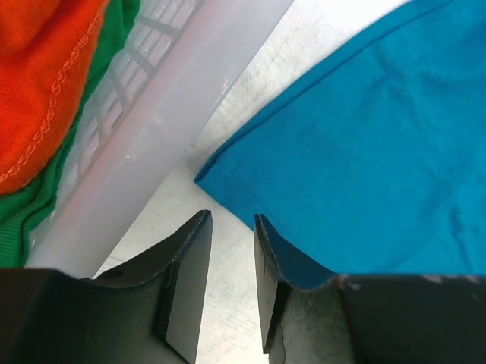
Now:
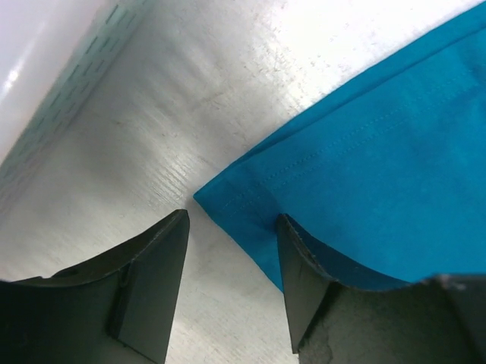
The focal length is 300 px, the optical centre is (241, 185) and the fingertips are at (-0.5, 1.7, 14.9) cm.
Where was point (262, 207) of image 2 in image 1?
[246, 179]
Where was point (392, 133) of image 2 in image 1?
[334, 112]
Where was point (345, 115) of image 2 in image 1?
[302, 102]
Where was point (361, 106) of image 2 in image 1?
[312, 94]
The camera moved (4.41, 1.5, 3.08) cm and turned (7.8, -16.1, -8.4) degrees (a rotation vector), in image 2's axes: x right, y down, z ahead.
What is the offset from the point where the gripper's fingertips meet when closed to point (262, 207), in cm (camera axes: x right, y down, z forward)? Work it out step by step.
Same point in image 1: (246, 179)
Lens distortion: small
With the camera's turn undone = (246, 179) rotated by (-7.8, 16.1, 8.4) degrees = (331, 228)
Parallax in x = 331 - 262 = 69 px
Pixels from centre = 331 - 241 = 90 px
Depth = (focal length * move right - pixels from centre * move ahead) / parallax = (300 * 4.41 - 90 * 3.08) / 69 = (1323 - 277.2) / 69 = 1045.8 / 69 = 15.2 cm
Right of the camera = (x - centre x) * depth / focal length = (262 - 241) * 15.2 / 300 = 1.1 cm
Down from the camera = (y - centre y) * depth / focal length = (207 - 185) * 15.2 / 300 = 1.1 cm
Offset = (right, down, depth) - fingertips = (1.1, 1.1, 15.2) - (-0.5, 1.7, 14.9) = (1.6, -0.6, 0.3) cm
Between the fingers? maybe
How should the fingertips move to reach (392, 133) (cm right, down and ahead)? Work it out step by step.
Same point in image 1: (334, 112)
Lens distortion: small
With the camera's turn undone = (334, 112) rotated by (-7.8, 16.1, 8.4) degrees = (443, 170)
Parallax in x = 443 - 392 = 51 px
Pixels from centre = 443 - 241 = 202 px
Depth = (focal length * move right - pixels from centre * move ahead) / parallax = (300 * 4.41 - 202 * 3.08) / 51 = (1323 - 622.16) / 51 = 700.84 / 51 = 13.7 cm
Right of the camera = (x - centre x) * depth / focal length = (392 - 241) * 13.7 / 300 = 6.9 cm
Down from the camera = (y - centre y) * depth / focal length = (133 - 185) * 13.7 / 300 = -2.4 cm
Offset = (right, down, depth) - fingertips = (6.9, -2.4, 13.7) - (-0.5, 1.7, 14.9) = (7.4, -4.1, -1.2) cm
Between the fingers? no
